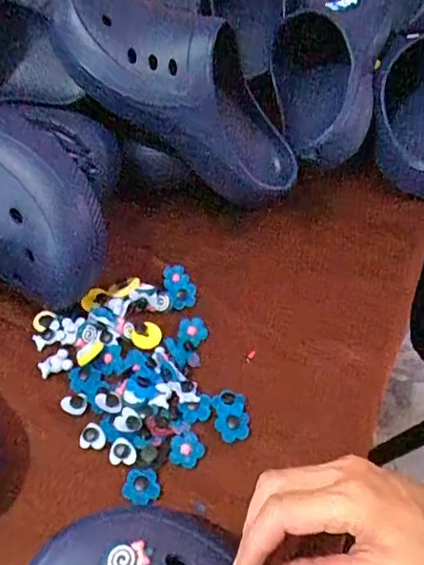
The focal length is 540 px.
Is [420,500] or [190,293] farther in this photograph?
[190,293]

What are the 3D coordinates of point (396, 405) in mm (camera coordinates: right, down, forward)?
(394, 262, 1169)

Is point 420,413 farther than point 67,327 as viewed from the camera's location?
Yes

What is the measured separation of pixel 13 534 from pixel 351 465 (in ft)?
0.765

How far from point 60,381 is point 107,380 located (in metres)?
0.040

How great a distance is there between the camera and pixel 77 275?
462 millimetres

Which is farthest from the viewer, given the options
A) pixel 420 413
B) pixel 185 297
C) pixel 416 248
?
pixel 420 413

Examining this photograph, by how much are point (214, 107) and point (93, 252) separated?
6.81 inches

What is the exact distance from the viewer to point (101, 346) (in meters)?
0.447

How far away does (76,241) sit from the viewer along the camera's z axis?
0.448 m

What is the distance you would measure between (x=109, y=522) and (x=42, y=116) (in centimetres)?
38.9

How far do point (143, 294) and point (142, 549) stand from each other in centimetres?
22.3

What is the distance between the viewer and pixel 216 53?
0.471 meters

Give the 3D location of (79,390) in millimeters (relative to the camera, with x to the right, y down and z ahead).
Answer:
(-104, 85, 427)

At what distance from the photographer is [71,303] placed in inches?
18.61

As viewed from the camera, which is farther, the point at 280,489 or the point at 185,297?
the point at 185,297

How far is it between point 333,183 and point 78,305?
286 mm

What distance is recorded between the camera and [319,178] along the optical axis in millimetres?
557

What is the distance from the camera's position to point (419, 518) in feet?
0.942

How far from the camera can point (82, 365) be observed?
1.444ft

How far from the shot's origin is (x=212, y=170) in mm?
531

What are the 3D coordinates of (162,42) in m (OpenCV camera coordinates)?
(-0.043, -0.211, 0.466)

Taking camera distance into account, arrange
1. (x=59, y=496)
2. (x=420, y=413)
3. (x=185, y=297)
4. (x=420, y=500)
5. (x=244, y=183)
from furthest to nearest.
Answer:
(x=420, y=413)
(x=244, y=183)
(x=185, y=297)
(x=59, y=496)
(x=420, y=500)
